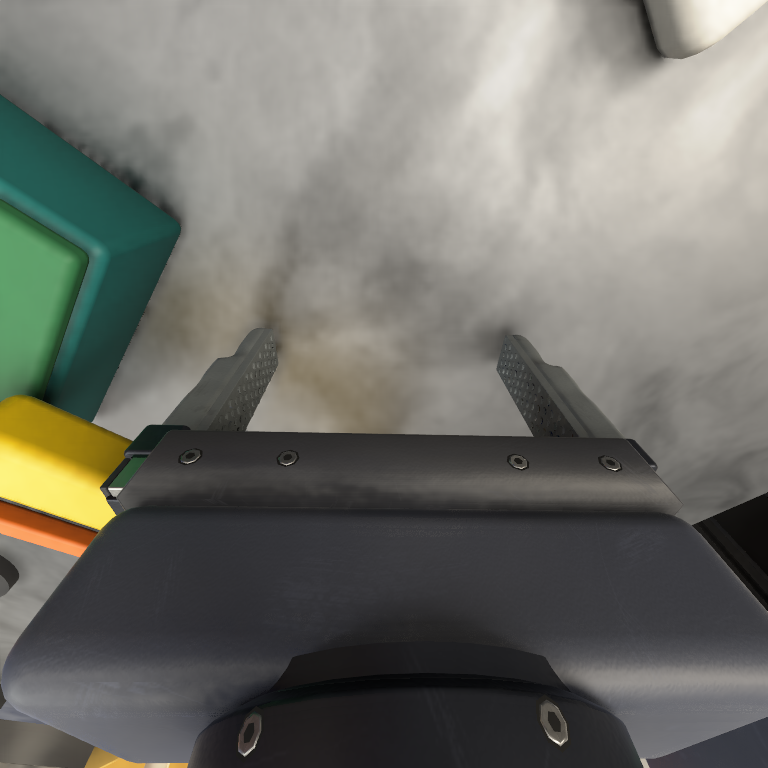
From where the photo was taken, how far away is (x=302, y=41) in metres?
0.108

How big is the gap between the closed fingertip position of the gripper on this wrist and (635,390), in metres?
0.147

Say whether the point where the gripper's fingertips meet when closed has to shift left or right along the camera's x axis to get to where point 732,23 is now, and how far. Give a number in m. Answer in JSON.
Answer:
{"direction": "right", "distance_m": 0.096}

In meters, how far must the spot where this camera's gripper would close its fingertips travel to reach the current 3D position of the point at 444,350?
0.031

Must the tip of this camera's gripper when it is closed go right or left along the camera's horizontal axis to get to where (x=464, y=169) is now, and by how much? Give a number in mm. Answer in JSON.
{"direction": "right", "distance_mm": 29}

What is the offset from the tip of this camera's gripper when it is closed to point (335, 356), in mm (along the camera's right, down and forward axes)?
(-28, 2, 11)

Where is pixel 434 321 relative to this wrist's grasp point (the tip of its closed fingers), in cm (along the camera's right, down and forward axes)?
(2.3, -1.4, 0.1)

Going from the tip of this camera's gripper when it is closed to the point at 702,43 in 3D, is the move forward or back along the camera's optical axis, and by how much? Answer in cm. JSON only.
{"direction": "back", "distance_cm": 6.7}

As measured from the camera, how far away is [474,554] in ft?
0.177

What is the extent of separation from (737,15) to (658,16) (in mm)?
19

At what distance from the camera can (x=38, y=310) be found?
0.098 meters

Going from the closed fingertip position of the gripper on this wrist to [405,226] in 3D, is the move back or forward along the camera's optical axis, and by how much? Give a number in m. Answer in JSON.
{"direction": "back", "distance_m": 0.024}

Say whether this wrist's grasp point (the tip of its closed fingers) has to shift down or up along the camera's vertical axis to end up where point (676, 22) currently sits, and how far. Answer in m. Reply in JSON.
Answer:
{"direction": "up", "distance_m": 0.088}

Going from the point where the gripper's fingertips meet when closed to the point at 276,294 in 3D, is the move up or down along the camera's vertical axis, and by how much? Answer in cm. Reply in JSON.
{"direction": "up", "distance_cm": 2.5}

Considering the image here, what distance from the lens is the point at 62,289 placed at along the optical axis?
0.095 metres

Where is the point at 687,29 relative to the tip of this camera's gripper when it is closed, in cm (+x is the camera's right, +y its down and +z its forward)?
(8.5, -8.5, -6.8)

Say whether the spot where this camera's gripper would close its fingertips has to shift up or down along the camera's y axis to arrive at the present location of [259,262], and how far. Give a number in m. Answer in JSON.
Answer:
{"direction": "up", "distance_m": 0.037}

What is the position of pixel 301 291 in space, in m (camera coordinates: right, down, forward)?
(-0.039, -0.044, 0.154)
